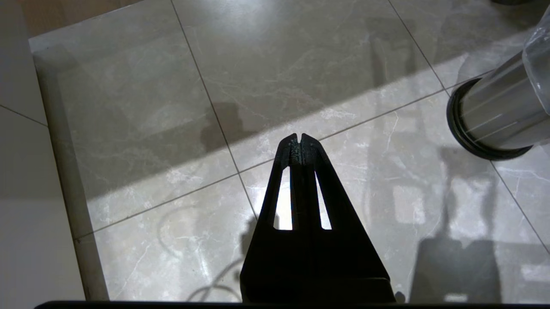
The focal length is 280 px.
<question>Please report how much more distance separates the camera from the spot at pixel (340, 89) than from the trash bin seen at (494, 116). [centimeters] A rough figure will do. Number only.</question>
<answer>14</answer>
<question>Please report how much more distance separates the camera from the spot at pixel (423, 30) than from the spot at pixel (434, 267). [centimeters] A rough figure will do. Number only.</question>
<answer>18</answer>
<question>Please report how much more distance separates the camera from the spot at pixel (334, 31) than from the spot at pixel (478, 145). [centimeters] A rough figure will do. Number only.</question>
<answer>12</answer>
